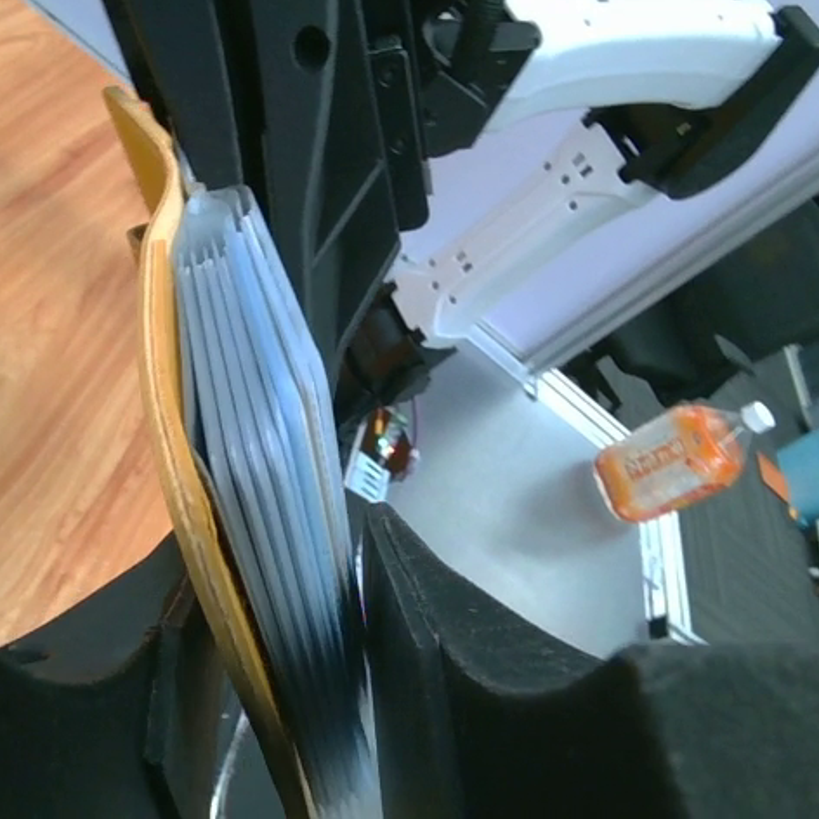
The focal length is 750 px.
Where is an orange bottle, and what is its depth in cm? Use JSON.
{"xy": [677, 462], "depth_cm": 85.4}
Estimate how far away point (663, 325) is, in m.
2.47
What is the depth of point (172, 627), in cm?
8.5
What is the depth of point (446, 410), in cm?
83.4
